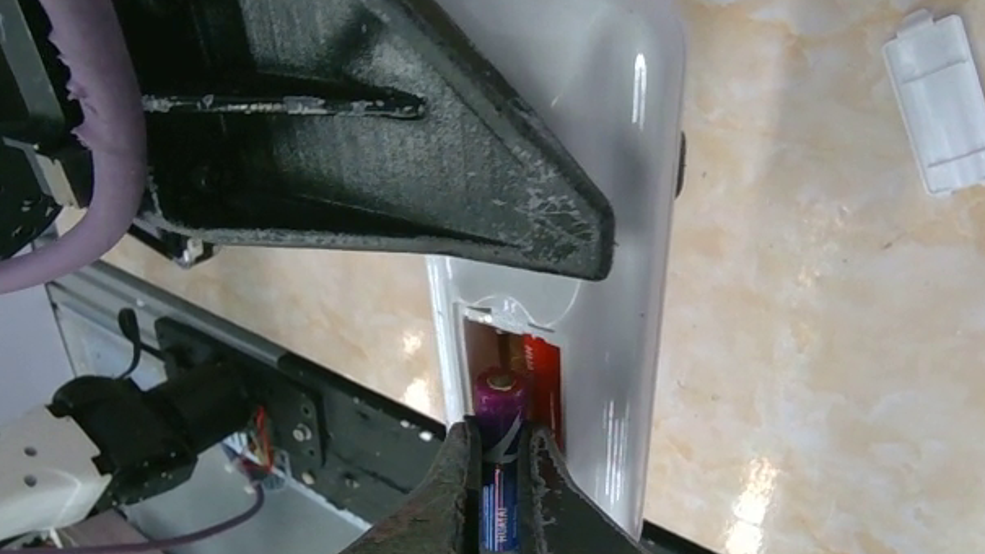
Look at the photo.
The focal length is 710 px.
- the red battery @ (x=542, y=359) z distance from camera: 13.5 centimeters
